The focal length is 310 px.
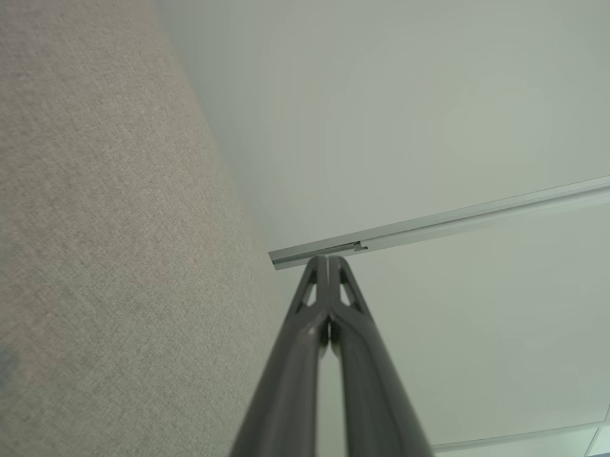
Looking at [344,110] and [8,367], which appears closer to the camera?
[8,367]

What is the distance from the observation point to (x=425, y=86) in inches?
23.80

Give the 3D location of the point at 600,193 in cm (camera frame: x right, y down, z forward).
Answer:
(70.1, -8.6, 66.5)

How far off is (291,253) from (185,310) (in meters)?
0.59

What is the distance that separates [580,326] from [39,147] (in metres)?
1.25

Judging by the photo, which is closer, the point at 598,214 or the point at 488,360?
the point at 598,214

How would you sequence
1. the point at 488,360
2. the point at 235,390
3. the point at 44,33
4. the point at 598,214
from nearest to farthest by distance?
the point at 44,33, the point at 235,390, the point at 598,214, the point at 488,360

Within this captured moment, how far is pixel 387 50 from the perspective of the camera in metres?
0.58

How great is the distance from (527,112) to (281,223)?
59.2 cm

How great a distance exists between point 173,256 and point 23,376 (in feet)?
0.40

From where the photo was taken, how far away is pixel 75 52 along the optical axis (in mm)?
211

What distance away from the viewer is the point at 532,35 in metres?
0.55

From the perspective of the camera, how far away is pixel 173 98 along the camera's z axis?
12.76 inches

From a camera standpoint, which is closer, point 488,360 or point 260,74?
point 260,74

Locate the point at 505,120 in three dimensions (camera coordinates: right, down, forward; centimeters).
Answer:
(42.0, -22.7, 62.0)

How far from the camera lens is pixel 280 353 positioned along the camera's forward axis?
0.225 feet

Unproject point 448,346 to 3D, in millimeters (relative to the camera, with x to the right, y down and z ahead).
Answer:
(454, 374, 933)

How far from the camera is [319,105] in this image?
0.64 metres

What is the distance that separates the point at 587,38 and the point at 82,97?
2.625ft

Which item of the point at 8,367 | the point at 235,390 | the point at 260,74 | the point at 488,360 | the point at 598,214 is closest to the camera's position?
the point at 8,367

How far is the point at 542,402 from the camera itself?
3.308 feet

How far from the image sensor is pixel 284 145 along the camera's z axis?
2.234 feet

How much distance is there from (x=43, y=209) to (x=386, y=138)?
0.61 meters
